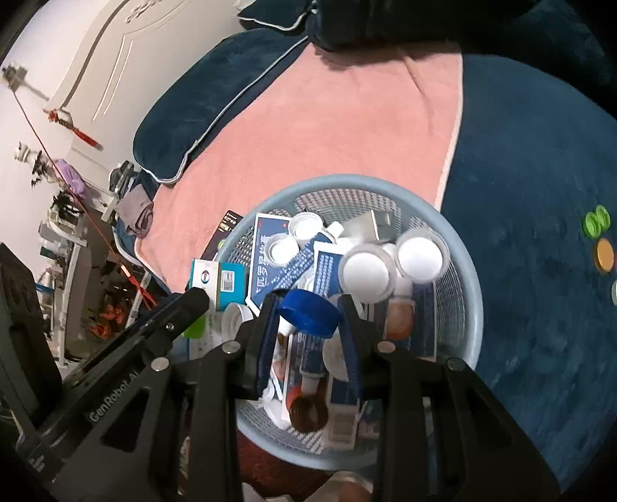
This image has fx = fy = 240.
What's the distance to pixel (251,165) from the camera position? 38 centimetres
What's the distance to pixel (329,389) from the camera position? 14 centimetres
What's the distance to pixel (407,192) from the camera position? 17 centimetres
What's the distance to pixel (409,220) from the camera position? 17 centimetres
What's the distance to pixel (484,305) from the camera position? 17 centimetres
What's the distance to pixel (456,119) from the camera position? 25 centimetres
